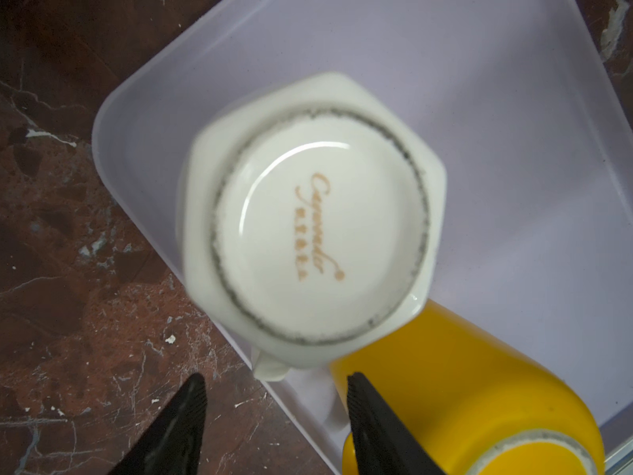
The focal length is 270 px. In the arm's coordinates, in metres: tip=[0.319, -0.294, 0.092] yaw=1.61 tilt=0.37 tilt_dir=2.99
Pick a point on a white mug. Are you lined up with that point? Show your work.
White mug: pixel (311, 193)
Going straight down, the gripper lands at: (265, 306)
Gap right in the picture ≈ 0.005 m
Gap up in the picture ≈ 0.063 m
Picture right, in the arm's axes = (cos(yaw), sin(yaw)) = (cos(1.61), sin(1.61)) = (-0.039, 0.999)
Picture up, in the arm's axes = (-sin(yaw), cos(yaw)) = (-0.999, -0.039)
Move = gap right × picture right + gap up × picture up = 0.005 × (-0.039, 0.999) + 0.063 × (-0.999, -0.039) = (-0.063, 0.003) m
Goal = tip + move = (0.319, -0.294) + (-0.063, 0.003) = (0.256, -0.291) m
Length of the move = √((-0.063)² + 0.003²) = 0.063 m
Lined up (within 0.02 m)? 0.063 ≥ 0.02, so no
